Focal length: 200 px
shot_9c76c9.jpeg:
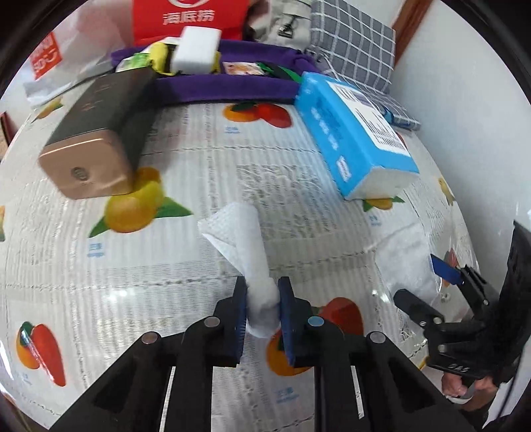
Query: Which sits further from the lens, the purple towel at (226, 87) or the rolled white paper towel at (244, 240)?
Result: The purple towel
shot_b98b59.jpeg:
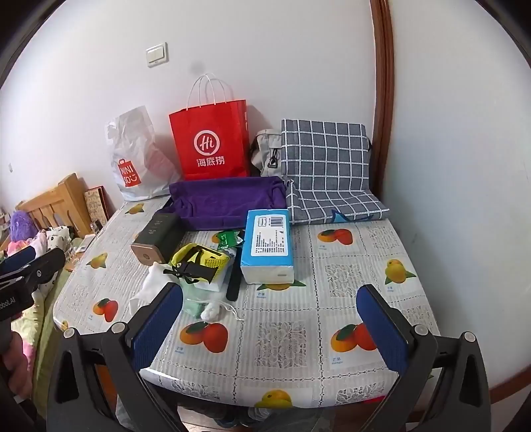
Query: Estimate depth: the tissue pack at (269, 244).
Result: 36.6 cm
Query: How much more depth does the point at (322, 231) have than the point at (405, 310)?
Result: 17.5 cm
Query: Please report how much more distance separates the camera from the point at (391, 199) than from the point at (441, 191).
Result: 27.2 cm
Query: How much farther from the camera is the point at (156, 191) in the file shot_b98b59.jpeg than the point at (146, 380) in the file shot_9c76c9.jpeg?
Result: 57.7 cm
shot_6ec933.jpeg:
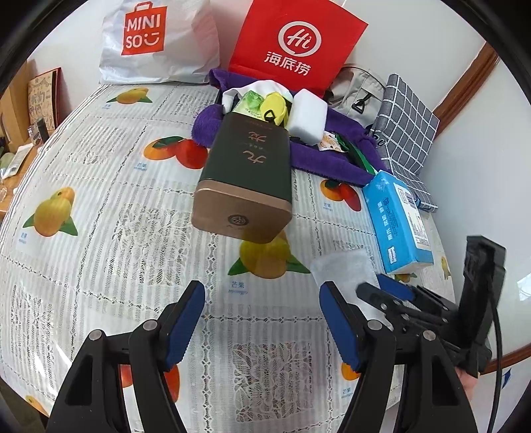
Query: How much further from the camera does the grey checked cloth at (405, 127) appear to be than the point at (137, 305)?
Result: 23.1 cm
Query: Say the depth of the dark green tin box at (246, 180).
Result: 15.7 cm
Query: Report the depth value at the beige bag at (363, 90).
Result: 36.8 cm
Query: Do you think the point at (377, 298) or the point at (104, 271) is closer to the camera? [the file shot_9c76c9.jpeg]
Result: The point at (104, 271)
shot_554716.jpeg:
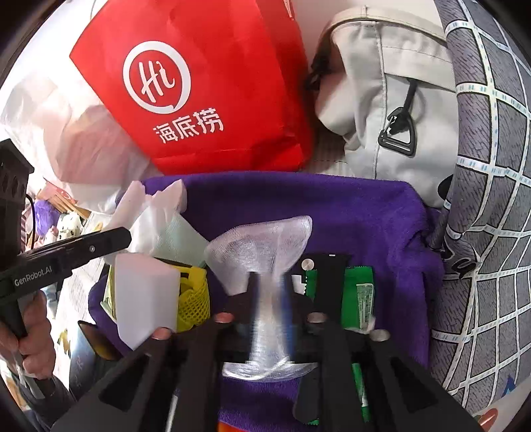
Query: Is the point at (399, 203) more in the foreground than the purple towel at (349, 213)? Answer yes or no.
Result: Yes
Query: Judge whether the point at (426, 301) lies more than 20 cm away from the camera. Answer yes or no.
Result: No
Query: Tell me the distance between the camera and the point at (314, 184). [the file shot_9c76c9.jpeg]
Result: 18.7 cm
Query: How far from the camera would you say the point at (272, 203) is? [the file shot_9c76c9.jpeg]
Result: 16.6 cm
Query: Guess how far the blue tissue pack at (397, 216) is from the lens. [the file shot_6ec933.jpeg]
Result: 24.6 cm
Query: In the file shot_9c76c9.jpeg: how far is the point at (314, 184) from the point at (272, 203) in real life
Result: 5.1 cm
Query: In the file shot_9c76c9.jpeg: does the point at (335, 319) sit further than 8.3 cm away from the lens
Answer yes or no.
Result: Yes
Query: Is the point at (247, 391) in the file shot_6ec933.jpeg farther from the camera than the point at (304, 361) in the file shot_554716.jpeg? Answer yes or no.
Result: Yes
